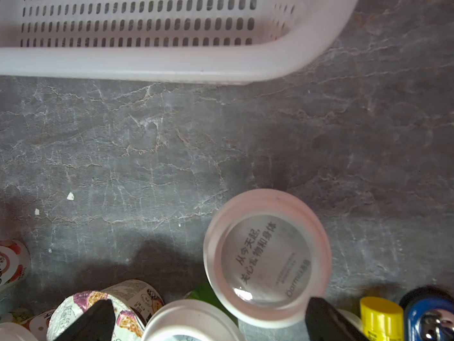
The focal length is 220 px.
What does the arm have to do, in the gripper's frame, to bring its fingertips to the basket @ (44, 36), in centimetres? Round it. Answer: Move 18 centimetres left, 12 centimetres up and 21 centimetres forward.
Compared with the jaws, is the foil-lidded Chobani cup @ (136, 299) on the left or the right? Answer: Left, judging by the image.
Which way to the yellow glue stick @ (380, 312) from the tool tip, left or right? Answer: Pretty sure it's right.
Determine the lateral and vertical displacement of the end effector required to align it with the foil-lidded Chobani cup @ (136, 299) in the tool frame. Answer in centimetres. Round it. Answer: Go 6 centimetres left and 7 centimetres down.
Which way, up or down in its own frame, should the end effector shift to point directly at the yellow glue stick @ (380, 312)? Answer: It's down.
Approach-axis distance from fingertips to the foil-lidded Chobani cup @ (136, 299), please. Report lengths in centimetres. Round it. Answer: Roughly 6 centimetres ahead of the tips.
